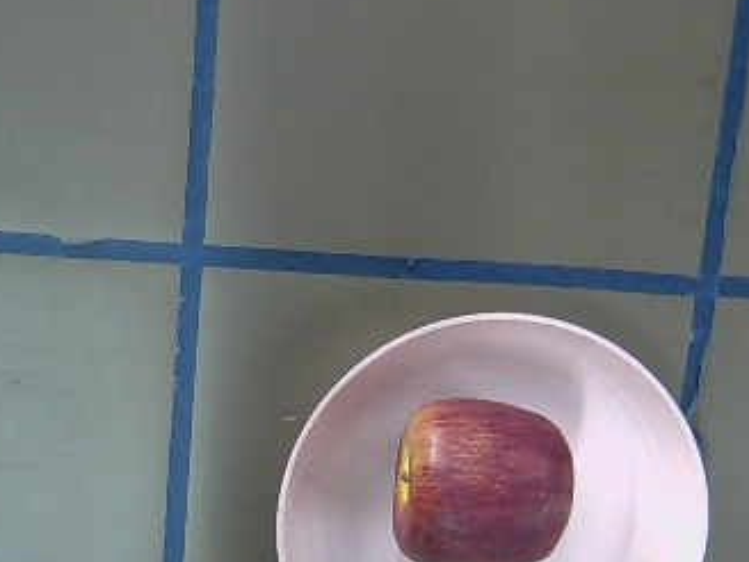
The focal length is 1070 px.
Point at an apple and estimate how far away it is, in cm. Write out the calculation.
Location: (482, 476)
Edge pixels: (395, 477), (572, 497)
Size in pixels = sqrt((572 - 395)^2 + (497 - 477)^2) = 178 px
True size: about 7.1 cm
Depth = focal length * true size / size in pixels = 1070 * 7.1 / 178 = 42.7 cm
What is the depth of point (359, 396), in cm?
48.0
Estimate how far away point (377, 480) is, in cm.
49.9
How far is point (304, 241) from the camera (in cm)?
48.6
